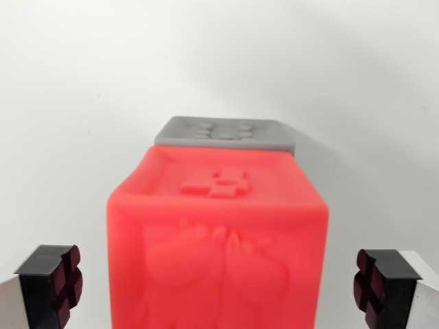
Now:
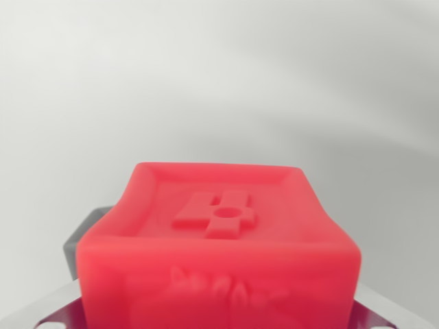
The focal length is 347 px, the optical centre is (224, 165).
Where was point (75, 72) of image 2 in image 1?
out of view
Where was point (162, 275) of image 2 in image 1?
moved
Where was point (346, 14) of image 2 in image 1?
out of view
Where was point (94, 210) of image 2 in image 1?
[174, 118]
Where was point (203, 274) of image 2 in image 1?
moved
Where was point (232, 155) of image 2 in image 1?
[379, 76]
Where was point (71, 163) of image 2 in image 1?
[158, 45]
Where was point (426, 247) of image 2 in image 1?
out of view
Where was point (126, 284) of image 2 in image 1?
moved
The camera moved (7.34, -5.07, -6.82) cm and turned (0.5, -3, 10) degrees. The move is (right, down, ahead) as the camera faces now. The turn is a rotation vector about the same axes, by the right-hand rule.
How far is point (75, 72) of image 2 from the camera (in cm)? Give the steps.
In image 1: out of view, so can't triangulate
Depth by eye ≈ 22.6 cm
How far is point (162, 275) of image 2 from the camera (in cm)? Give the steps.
In image 1: it moved, so can't triangulate
Depth by eye ≈ 6.9 cm
